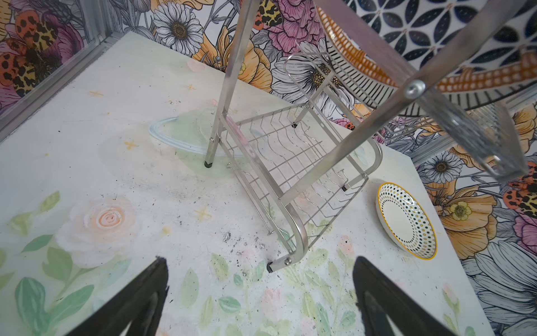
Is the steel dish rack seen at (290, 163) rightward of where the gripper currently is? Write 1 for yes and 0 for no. 1
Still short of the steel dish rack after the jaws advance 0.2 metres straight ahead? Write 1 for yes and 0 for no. 1
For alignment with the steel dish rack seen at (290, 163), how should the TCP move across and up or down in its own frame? right 0.081 metres, down 0.142 metres
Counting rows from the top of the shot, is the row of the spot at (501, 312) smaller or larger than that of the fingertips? larger
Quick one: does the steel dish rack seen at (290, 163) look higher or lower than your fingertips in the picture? higher
